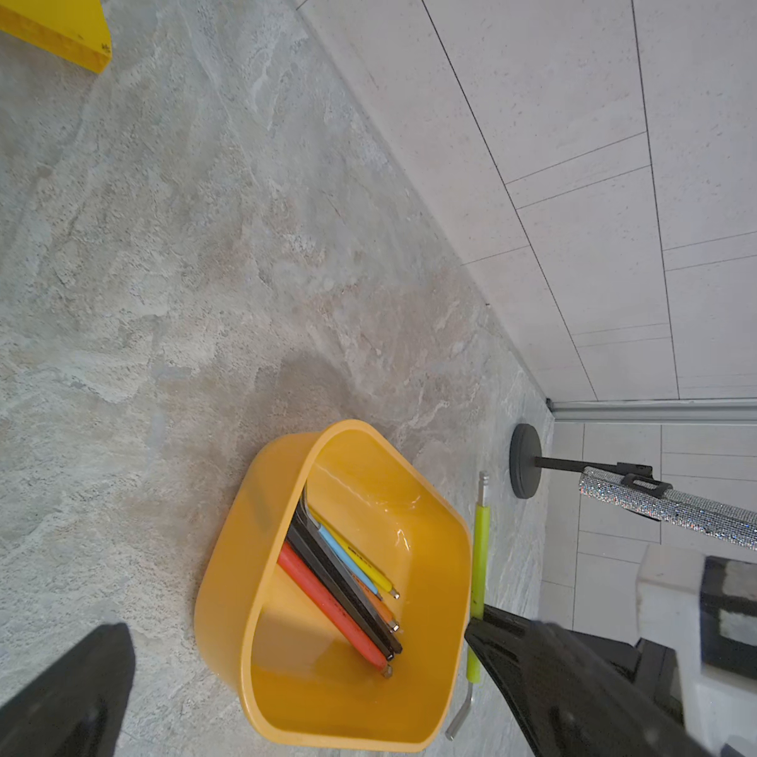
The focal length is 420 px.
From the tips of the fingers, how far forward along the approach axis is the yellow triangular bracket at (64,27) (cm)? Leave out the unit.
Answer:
17.0
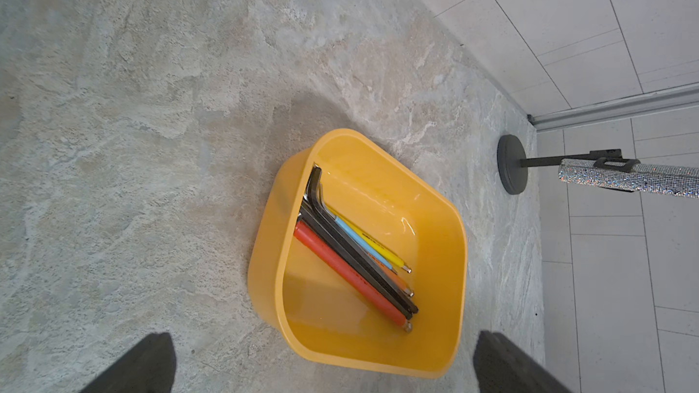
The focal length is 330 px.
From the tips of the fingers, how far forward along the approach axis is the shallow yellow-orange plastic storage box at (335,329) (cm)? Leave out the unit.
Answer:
14.3
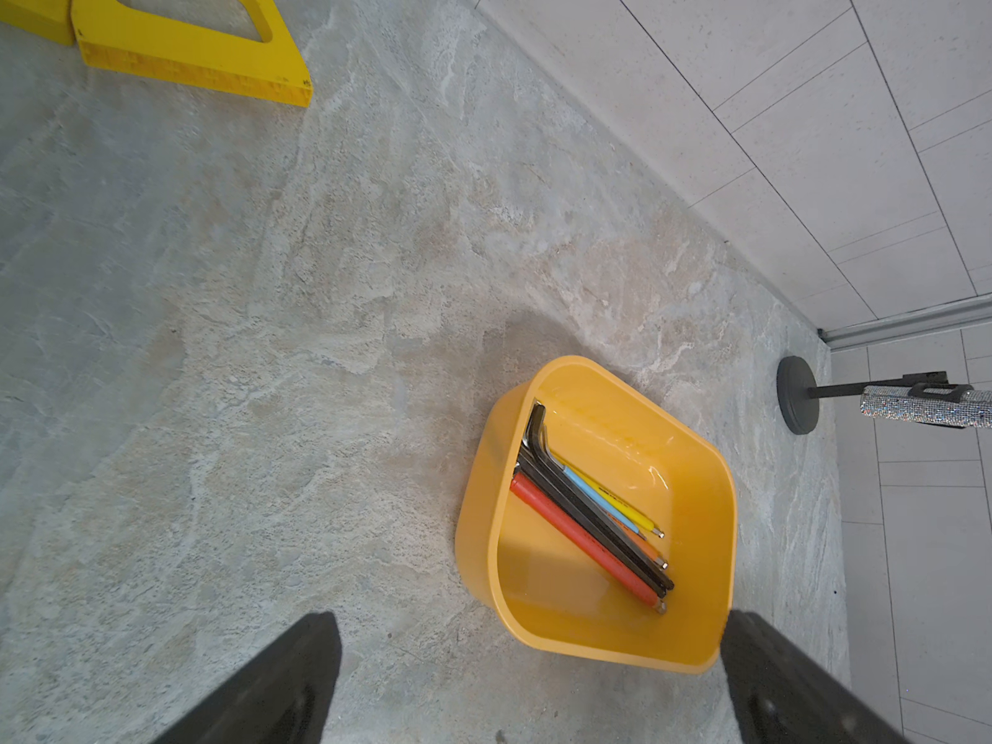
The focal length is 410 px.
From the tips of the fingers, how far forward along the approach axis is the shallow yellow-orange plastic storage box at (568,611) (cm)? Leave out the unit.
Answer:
14.5
